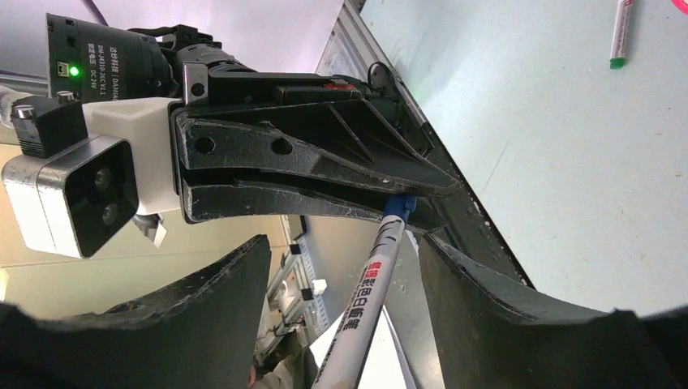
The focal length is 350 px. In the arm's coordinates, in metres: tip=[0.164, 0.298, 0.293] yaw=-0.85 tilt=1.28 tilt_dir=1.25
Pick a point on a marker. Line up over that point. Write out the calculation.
Marker: at (620, 42)
Where the gripper would land: (631, 231)
Offset right in the image ≈ 0.007 m (as if seen from straight overhead; perspective puts the point's pixel left of the landing spot)
Offset up in the image ≈ 0.160 m
Image right, in the arm's axes = (cos(yaw), sin(yaw)) = (cos(-0.85), sin(-0.85)) = (0.660, -0.751)
Image up, in the arm's axes = (-sin(yaw), cos(yaw)) = (0.751, 0.660)
Move = offset right * image right + offset up * image up = 0.007 * (0.660, -0.751) + 0.160 * (0.751, 0.660) = (0.125, 0.100) m
Target = tip + move = (0.164, 0.298) + (0.125, 0.100) = (0.289, 0.398) m
Length of the move = sqrt(0.125^2 + 0.100^2) = 0.160 m
Lined up before the move (within 0.02 m)? 0.160 >= 0.02, so no
